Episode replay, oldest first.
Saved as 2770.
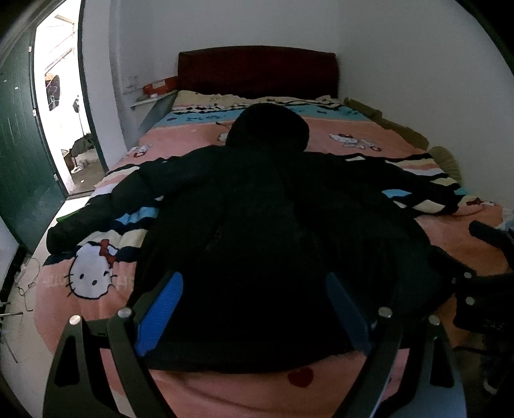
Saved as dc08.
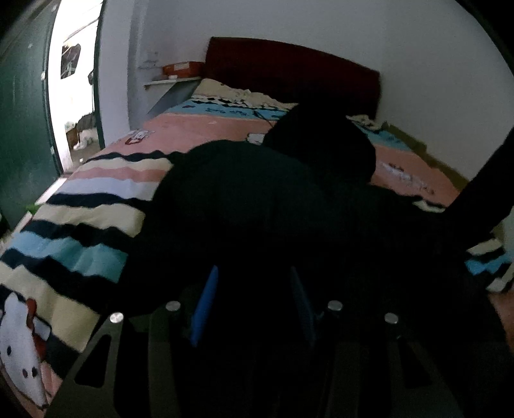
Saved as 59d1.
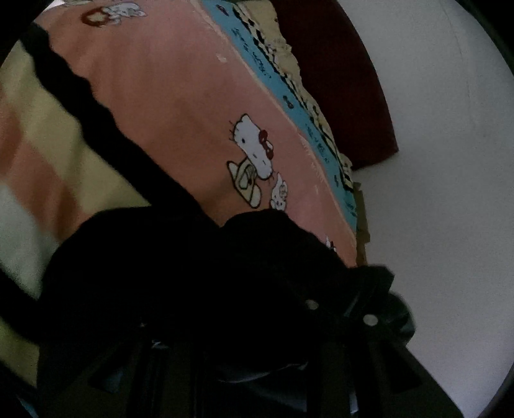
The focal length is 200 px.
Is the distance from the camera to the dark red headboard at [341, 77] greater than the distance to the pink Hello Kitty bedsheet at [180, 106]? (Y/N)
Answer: Y
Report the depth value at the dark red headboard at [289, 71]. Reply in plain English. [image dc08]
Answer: Along the camera's viewing axis, the dark red headboard at [289, 71] is 1.19 meters out.
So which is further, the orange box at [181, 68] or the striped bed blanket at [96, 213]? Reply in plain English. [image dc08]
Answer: Between the orange box at [181, 68] and the striped bed blanket at [96, 213], the one lying at greater depth is the orange box.
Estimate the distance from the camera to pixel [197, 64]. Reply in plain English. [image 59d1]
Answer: Pixel [197, 64] has a depth from the camera of 0.27 meters.
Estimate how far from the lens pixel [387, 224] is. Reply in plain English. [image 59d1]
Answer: The camera's distance to pixel [387, 224] comes out to 1.10 meters.
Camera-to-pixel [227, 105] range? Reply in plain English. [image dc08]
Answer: Pixel [227, 105] is at a depth of 1.03 meters.
